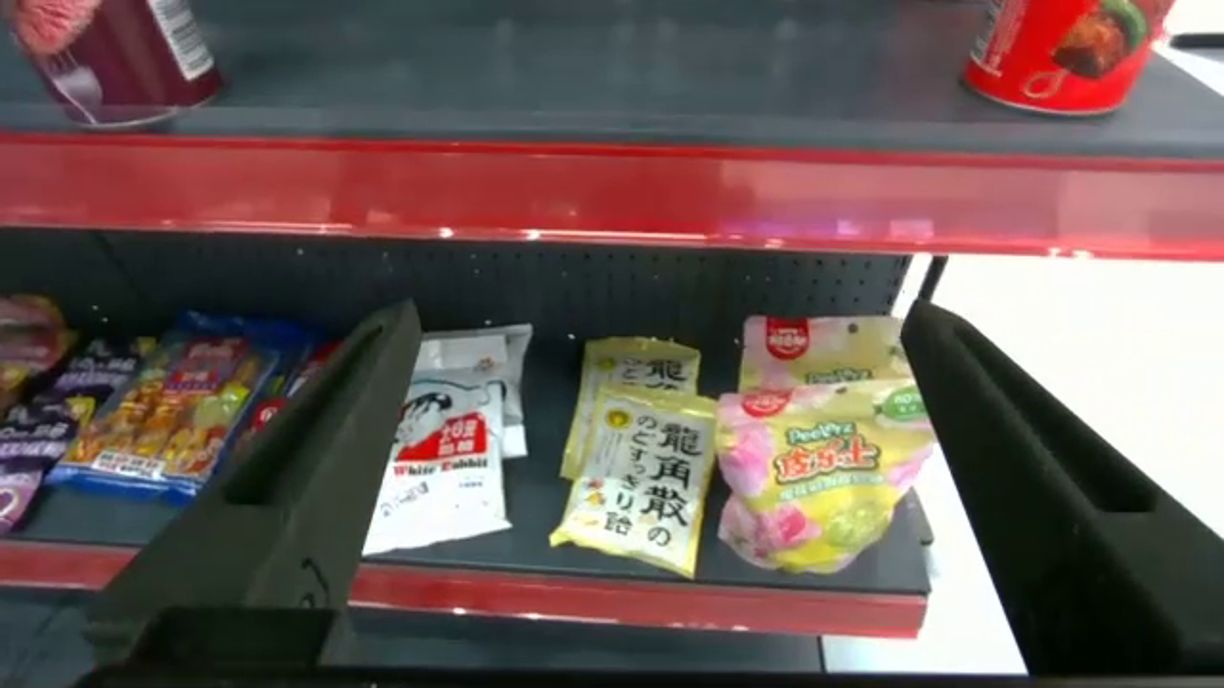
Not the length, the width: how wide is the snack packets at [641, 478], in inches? 4.9 inches
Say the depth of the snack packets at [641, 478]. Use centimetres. 60.7 centimetres
